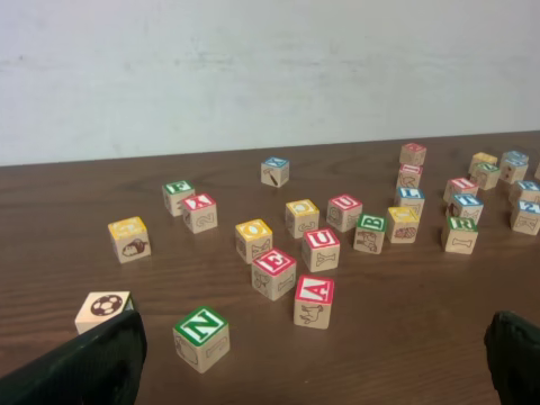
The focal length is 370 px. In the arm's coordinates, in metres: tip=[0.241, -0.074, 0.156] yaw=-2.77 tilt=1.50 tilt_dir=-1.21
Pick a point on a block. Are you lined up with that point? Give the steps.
Block: pixel (201, 333)
Going straight down, the gripper lands: below the picture
Gap right in the picture ≈ -0.068 m
Gap up in the picture ≈ 0.111 m
Picture right, in the arm's axes = (cos(yaw), sin(yaw)) = (cos(-2.77), sin(-2.77)) = (-0.932, -0.363)
Picture up, in the arm's axes = (-sin(yaw), cos(yaw)) = (0.363, -0.932)
Move = gap right × picture right + gap up × picture up = -0.068 × (-0.932, -0.363) + 0.111 × (0.363, -0.932) = (0.104, -0.079) m
New position = tip + move = (0.241, -0.074) + (0.104, -0.079) = (0.345, -0.153) m
Distance to move = √(0.104² + (-0.079)²) = 0.131 m
Lined up (within 0.02 m)? 0.131 ≥ 0.02, so no
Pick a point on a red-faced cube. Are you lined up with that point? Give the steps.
Red-faced cube: pixel (322, 243)
Going straight down, the gripper lands: below the picture
Gap right in the picture ≈ 0.020 m
Gap up in the picture ≈ 0.225 m
Picture right, in the arm's axes = (cos(yaw), sin(yaw)) = (cos(-2.77), sin(-2.77)) = (-0.932, -0.363)
Picture up, in the arm's axes = (-sin(yaw), cos(yaw)) = (0.363, -0.932)
Move = gap right × picture right + gap up × picture up = 0.020 × (-0.932, -0.363) + 0.225 × (0.363, -0.932) = (0.063, -0.217) m
New position = tip + move = (0.241, -0.074) + (0.063, -0.217) = (0.304, -0.291) m
Distance to move = √(0.063² + (-0.217)²) = 0.226 m
Lined up (within 0.02 m)? 0.226 ≥ 0.02, so no
